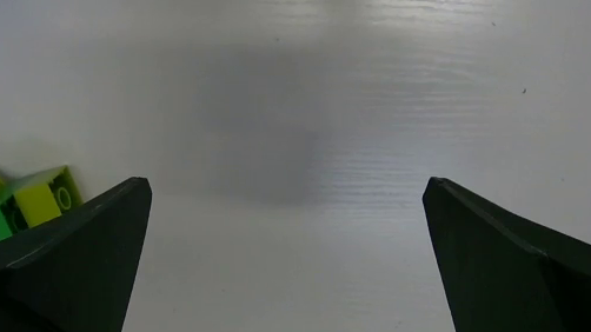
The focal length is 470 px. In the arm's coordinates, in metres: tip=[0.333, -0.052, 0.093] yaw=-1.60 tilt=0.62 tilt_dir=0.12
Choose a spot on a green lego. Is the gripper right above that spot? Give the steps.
Green lego: at (46, 194)
Spot straight below the gripper: (308, 110)
Gap right in the picture ≈ -0.142 m
Gap up in the picture ≈ -0.044 m
Picture right, in the arm's axes = (cos(yaw), sin(yaw)) = (cos(-1.60), sin(-1.60)) = (-0.029, -1.000)
Picture up, in the arm's axes = (-sin(yaw), cos(yaw)) = (1.000, -0.029)
Move = gap right * picture right + gap up * picture up = -0.142 * (-0.029, -1.000) + (-0.044) * (1.000, -0.029) = (-0.040, 0.143) m
Target = tip + move = (0.333, -0.052) + (-0.040, 0.143) = (0.293, 0.091) m
Distance to move = sqrt((-0.040)^2 + 0.143^2) = 0.148 m
Lined up (within 0.02 m)? 0.148 >= 0.02, so no
